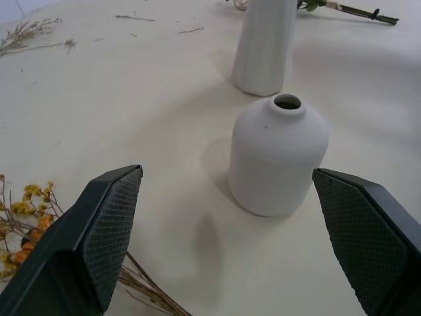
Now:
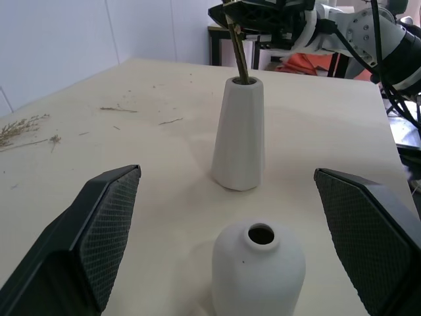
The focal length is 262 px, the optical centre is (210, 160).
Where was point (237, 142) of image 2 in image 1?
[264, 38]
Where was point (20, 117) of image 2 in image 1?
[31, 19]
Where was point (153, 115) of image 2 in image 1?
[172, 24]
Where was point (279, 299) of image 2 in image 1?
[299, 166]
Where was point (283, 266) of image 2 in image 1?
[308, 134]
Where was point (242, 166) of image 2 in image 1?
[266, 67]
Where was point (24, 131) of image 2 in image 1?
[38, 33]
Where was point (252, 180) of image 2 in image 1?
[276, 84]
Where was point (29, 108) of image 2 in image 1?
[41, 14]
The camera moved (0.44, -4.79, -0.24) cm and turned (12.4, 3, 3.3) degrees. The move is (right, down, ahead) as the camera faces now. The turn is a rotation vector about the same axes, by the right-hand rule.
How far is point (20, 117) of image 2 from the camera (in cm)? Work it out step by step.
In image 1: (31, 19)
Lens distortion: small
With the camera's turn undone = (31, 19) rotated by (-12.4, -3, -3.3) degrees = (20, 92)
Parallax in y = 92 − 117 = -25 px
Pixels from centre = 92 − 160 = -68 px
Depth = (focal length × move down − pixels from centre × move ahead) ÷ parallax = (262 × (-4.79) − (-68) × (-0.24)) ÷ (-25) = (-1254.98 − 16.32) ÷ (-25) = -1271.3 ÷ (-25) = 50.9 cm
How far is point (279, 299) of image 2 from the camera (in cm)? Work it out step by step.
In image 1: (299, 166)
Lens distortion: small
With the camera's turn undone = (299, 166) rotated by (-12.4, -3, -3.3) degrees = (288, 218)
Parallax in y = 218 − 299 = -81 px
Pixels from centre = 218 − 160 = 58 px
Depth = (focal length × move down − pixels from centre × move ahead) ÷ parallax = (262 × (-4.79) − 58 × (-0.24)) ÷ (-81) = (-1254.98 − (-13.92)) ÷ (-81) = -1241.06 ÷ (-81) = 15.3 cm
